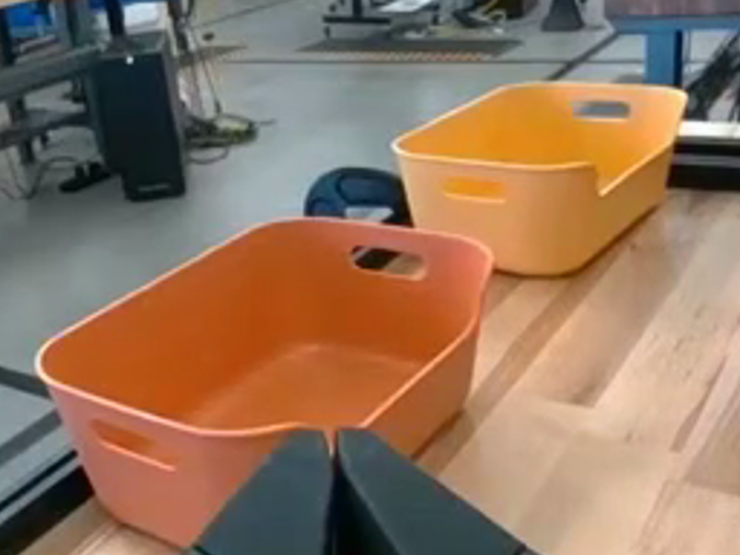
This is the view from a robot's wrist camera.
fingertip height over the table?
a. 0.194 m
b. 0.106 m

a. 0.194 m

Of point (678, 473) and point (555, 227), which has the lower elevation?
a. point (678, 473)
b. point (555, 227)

a. point (678, 473)

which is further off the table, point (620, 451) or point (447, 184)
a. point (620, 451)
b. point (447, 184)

b. point (447, 184)

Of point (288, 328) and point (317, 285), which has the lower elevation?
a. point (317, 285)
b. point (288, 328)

b. point (288, 328)

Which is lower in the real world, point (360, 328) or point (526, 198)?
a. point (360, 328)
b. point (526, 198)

a. point (360, 328)

